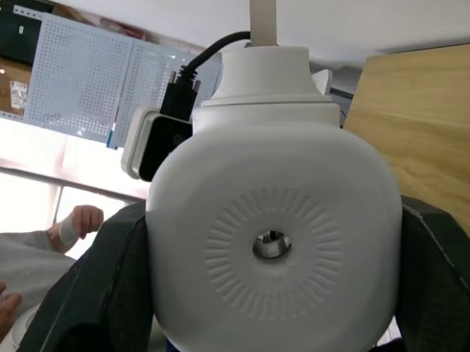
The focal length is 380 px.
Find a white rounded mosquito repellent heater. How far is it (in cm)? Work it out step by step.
Position in the image: (274, 215)
Endpoints: (147, 209), (400, 209)
Span in the image = 400 - 147 = 253 px
Real span ≈ 5.5 cm
Distance from the camera = focal length * real span / span in the image = 380 * 5.5 / 253 = 8.3 cm
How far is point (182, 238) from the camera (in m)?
0.080
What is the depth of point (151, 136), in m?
0.224
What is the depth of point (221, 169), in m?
0.078
